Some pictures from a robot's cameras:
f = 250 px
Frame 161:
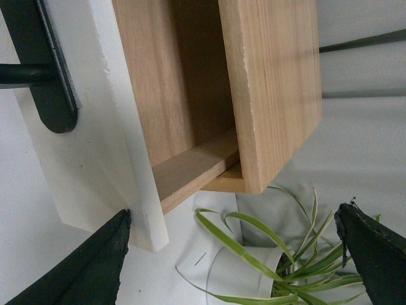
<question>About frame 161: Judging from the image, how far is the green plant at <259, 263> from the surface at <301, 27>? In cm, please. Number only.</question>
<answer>33.0</answer>
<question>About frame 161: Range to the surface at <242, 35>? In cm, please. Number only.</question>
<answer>13.6</answer>
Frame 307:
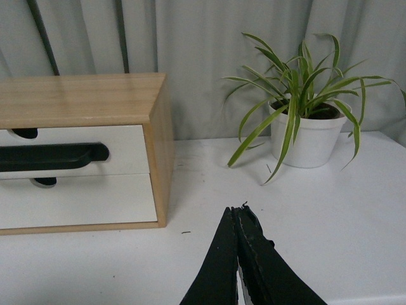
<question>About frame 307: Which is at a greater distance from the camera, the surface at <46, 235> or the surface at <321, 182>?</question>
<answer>surface at <321, 182></answer>
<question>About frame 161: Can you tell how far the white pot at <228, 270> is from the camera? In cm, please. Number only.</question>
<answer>46.7</answer>
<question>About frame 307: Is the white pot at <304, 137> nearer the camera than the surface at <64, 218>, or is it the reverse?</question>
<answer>surface at <64, 218></answer>
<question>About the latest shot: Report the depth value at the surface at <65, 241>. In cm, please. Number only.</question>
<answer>42.2</answer>
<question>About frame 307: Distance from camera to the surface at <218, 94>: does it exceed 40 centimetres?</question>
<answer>yep</answer>
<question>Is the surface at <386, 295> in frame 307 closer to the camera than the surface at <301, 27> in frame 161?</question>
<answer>nope</answer>
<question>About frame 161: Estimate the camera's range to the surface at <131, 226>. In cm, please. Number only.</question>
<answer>10.4</answer>
